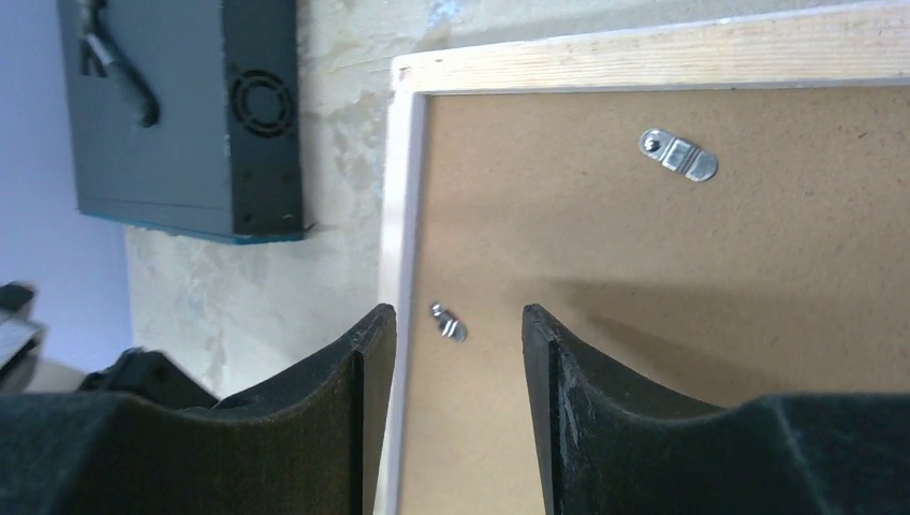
Forward gap along the gripper's pointing direction between gripper tips and the small metal turn clip (inches)? Answer in a sentence.
For the fingertips to be even with the small metal turn clip, the arm must advance 1.1 inches.
Where does the small metal turn clip sit laterally compared with the fingertips (inches)? Answer in a sentence.
Lining my fingers up with the small metal turn clip takes a sideways move of 0.2 inches to the left.
